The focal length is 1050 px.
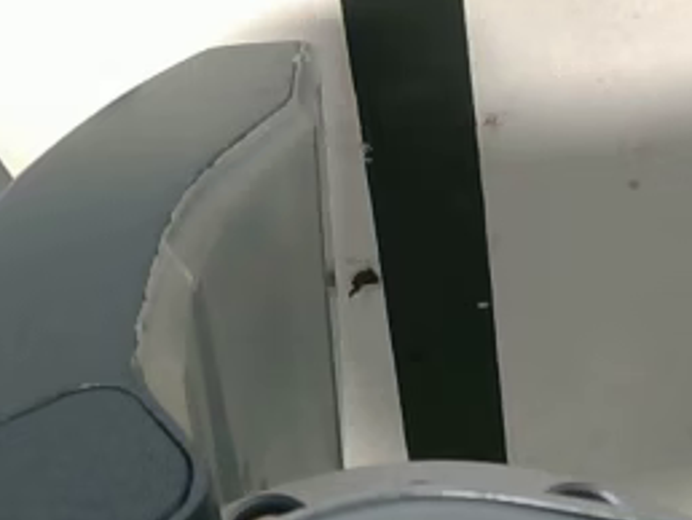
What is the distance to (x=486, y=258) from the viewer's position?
19.4cm

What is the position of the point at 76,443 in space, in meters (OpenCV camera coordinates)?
(-0.018, 0.012, 0.072)

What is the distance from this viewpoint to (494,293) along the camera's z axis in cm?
19.8

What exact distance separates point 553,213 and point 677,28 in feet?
0.127

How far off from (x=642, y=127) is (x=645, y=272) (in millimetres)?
29

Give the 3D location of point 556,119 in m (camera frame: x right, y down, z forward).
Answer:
(0.036, -0.024, 0.178)

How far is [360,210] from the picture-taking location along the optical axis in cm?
19.1

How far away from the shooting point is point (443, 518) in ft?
0.204

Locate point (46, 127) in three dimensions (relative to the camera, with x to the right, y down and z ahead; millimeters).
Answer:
(-55, -24, 188)

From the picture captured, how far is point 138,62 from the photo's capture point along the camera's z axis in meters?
0.180

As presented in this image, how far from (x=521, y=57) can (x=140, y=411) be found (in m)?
0.117

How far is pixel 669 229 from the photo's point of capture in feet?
0.615

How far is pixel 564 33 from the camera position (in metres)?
0.170

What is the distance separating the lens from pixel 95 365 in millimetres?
77

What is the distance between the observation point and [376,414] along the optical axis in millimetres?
215

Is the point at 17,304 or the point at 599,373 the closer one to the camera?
the point at 17,304

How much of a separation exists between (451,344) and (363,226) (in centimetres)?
3.0

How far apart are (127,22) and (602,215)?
0.090 meters

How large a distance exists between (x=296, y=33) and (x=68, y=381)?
0.361 feet
